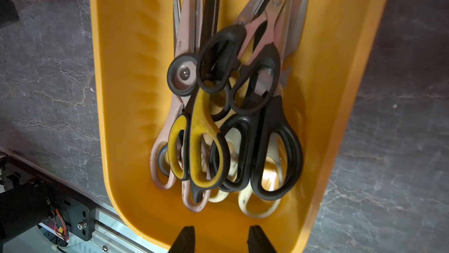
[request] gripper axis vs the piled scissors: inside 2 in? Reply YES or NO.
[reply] YES.
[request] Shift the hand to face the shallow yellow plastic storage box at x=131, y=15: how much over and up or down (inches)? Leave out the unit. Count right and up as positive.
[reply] (-2.8, +4.3)
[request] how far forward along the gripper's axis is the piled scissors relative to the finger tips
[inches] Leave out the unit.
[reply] 2.3
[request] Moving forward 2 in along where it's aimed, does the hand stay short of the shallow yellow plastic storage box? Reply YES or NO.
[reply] YES.
